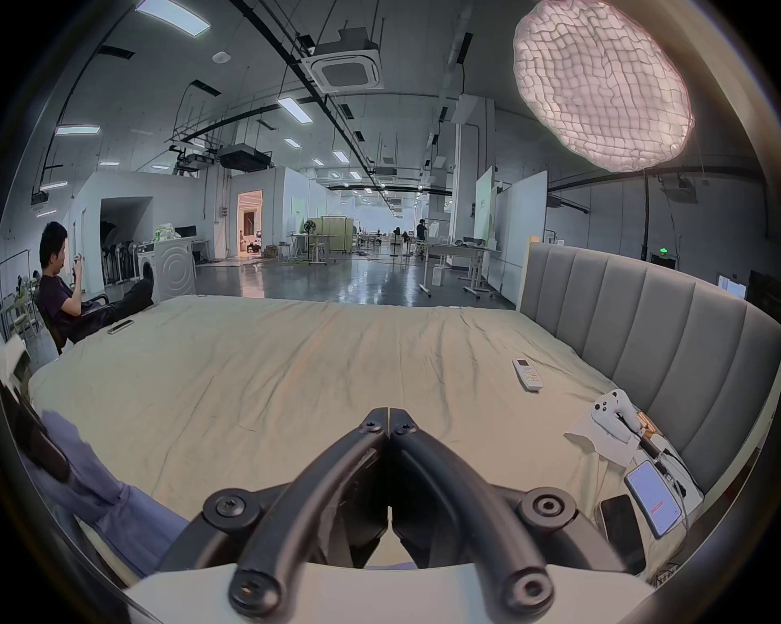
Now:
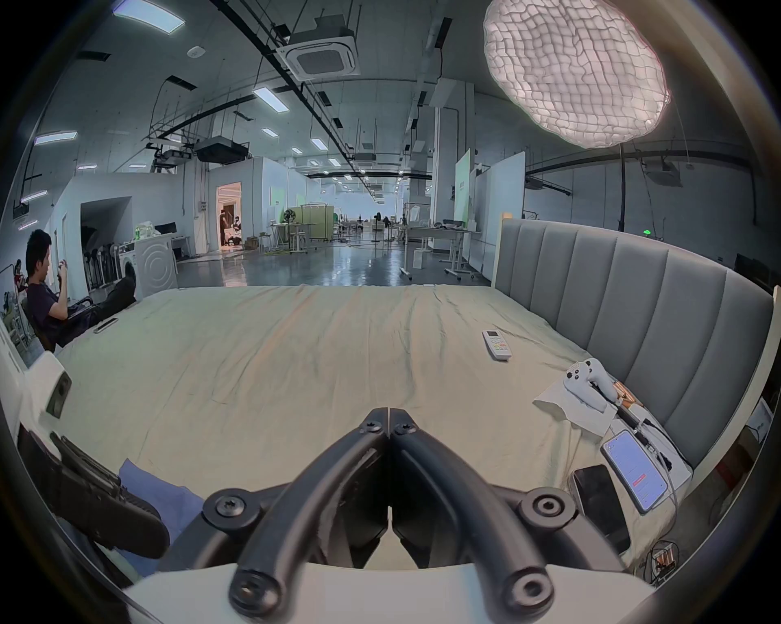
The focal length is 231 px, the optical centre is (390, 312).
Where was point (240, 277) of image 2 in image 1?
[258, 285]
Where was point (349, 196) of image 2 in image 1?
[368, 209]
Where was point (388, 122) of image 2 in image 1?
[409, 136]
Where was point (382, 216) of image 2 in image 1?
[401, 231]
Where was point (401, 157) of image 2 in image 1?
[421, 173]
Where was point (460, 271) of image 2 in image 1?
[479, 289]
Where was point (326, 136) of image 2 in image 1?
[348, 149]
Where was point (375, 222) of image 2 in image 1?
[394, 236]
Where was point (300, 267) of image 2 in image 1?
[318, 278]
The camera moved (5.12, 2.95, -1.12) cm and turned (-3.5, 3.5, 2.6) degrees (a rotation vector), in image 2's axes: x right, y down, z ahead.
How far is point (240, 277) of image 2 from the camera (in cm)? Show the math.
Same point in image 1: (258, 285)
Lens distortion: too large to triangulate
Depth by eye ≈ 335.2 cm
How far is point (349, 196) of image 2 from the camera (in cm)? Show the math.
Same point in image 1: (368, 209)
Lens distortion: too large to triangulate
Depth by eye ≈ 637.3 cm
